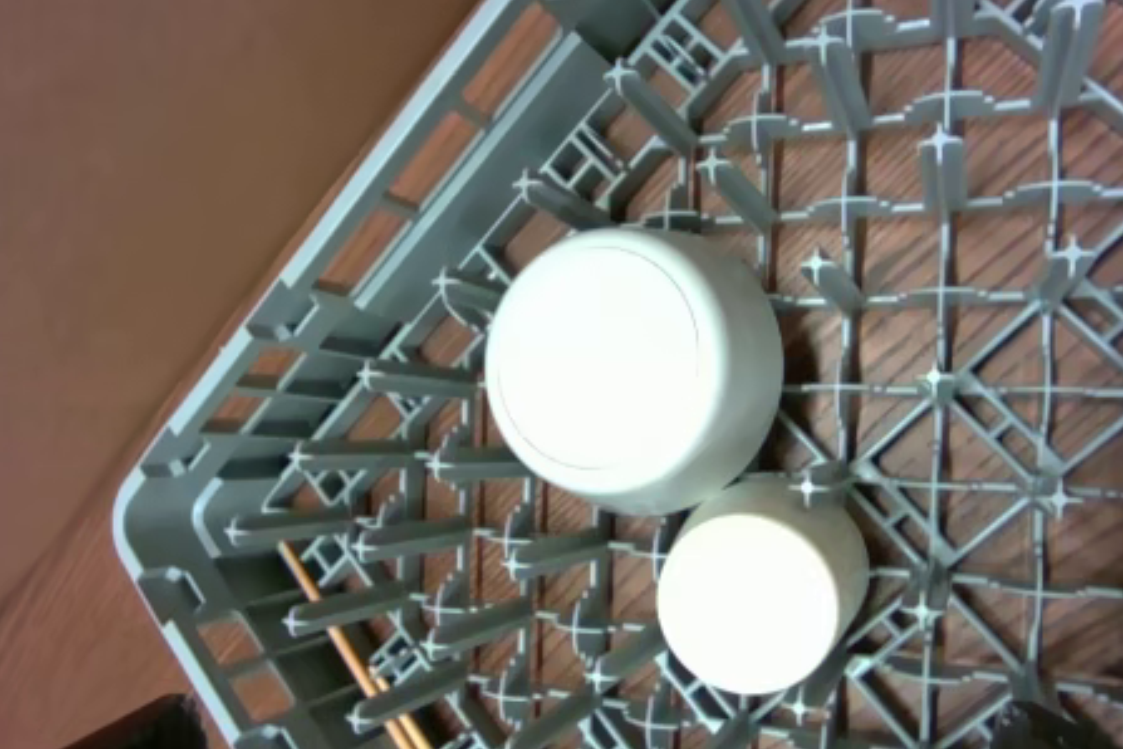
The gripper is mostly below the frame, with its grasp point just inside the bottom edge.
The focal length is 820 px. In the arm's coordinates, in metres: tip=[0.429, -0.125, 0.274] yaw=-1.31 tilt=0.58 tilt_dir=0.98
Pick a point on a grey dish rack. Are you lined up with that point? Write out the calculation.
Grey dish rack: pixel (262, 471)
Going straight down, the gripper lands at: (813, 558)
Offset right in the picture ~ -0.312 m
Offset up in the picture ~ 0.018 m
Picture right, in the arm's axes = (cos(yaw), sin(yaw)) = (cos(-1.31), sin(-1.31)) = (0.258, -0.966)
Picture up, in the arm's axes = (-sin(yaw), cos(yaw)) = (0.966, 0.258)
Move = offset right * picture right + offset up * picture up = -0.312 * (0.258, -0.966) + 0.018 * (0.966, 0.258) = (-0.063, 0.306) m
New position = tip + move = (0.429, -0.125) + (-0.063, 0.306) = (0.366, 0.181) m
Distance to move = sqrt((-0.063)**2 + 0.306**2) = 0.312 m
Lined up (within 0.02 m)? 0.312 >= 0.02, so no
